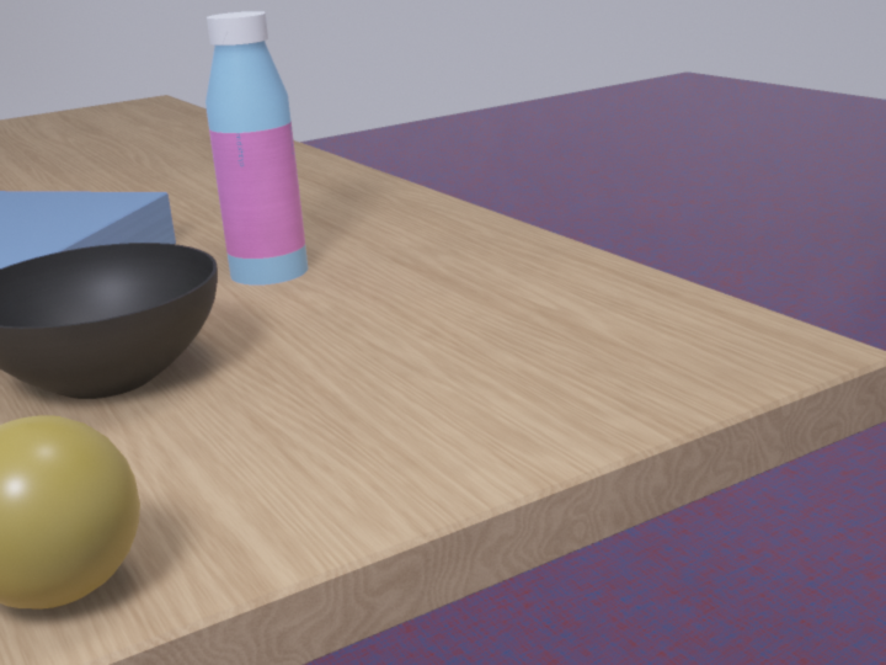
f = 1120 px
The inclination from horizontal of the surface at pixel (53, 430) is 21 degrees.
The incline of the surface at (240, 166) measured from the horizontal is 90 degrees.
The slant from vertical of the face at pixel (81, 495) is 27 degrees.
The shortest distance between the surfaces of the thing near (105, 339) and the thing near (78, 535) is 8.6 cm.
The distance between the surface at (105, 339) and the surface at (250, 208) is 16.9 cm.
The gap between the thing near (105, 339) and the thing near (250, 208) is 7.1 cm.
